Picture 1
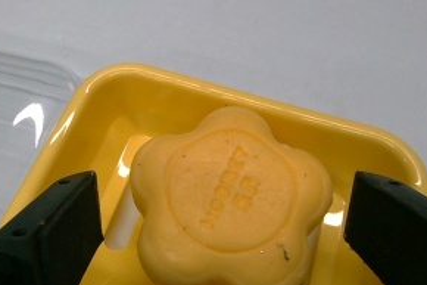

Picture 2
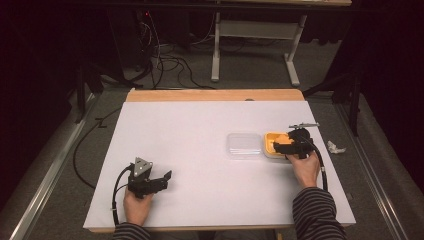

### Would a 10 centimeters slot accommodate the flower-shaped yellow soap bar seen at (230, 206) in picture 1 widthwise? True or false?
True

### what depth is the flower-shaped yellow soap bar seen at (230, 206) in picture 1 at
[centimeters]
Approximately 9.1 centimeters.

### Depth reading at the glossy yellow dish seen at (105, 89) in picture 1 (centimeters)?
I'd say 12.2 centimeters.

